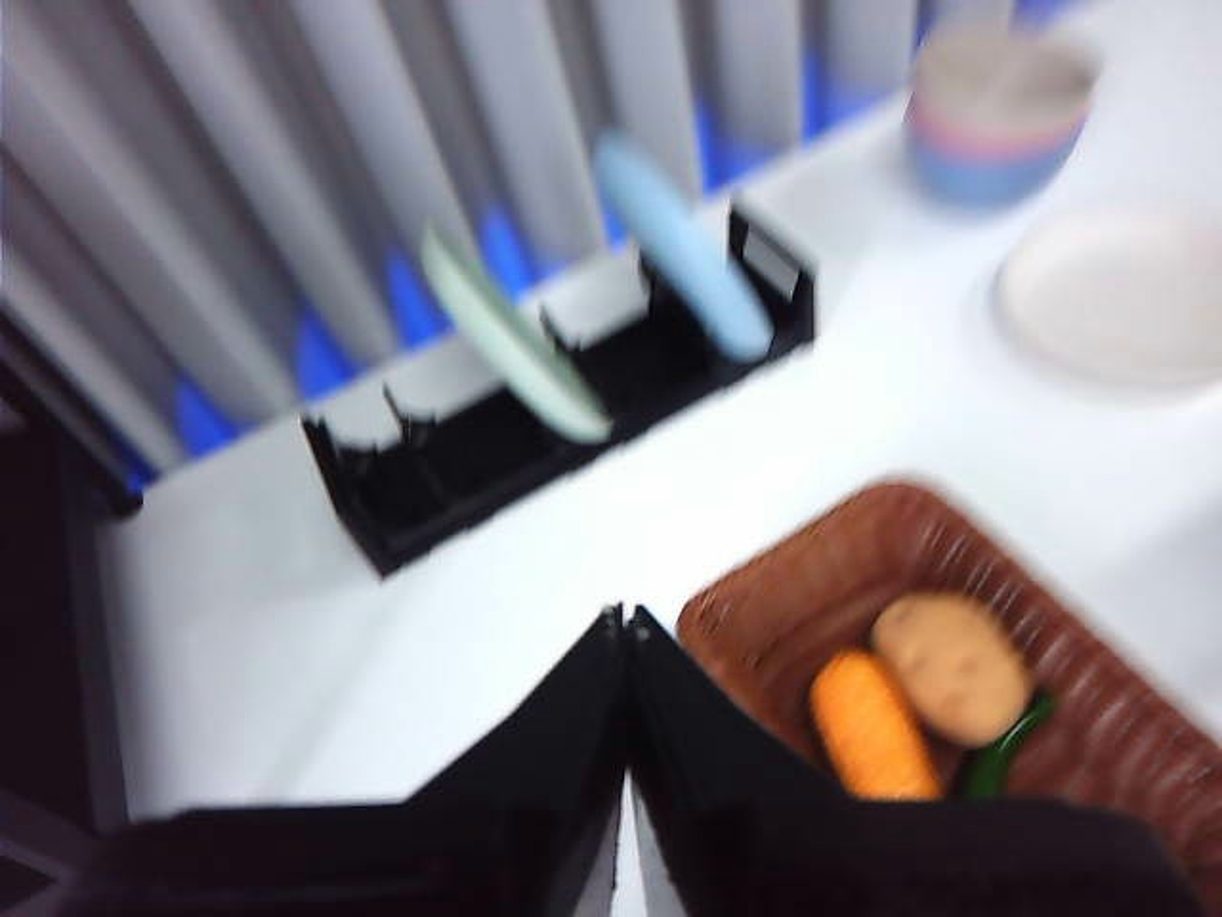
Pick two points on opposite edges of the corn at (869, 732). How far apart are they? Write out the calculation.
True size ≈ 5.1 cm
Endpoints: (827, 753), (912, 713)
Size in pixels = √((912 − 827)² + (753 − 713)²) = 94 px
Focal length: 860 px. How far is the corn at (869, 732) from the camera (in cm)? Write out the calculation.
Distance = focal length × true size / size in pixels = 860 × 5.1 / 94 = 46.7 cm
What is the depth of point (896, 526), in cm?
55.9
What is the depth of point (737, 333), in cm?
64.0
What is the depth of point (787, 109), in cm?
87.5
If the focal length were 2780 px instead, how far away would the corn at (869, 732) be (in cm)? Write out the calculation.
Distance = focal length × true size / size in pixels = 2780 × 5.1 / 94 = 150.8 cm
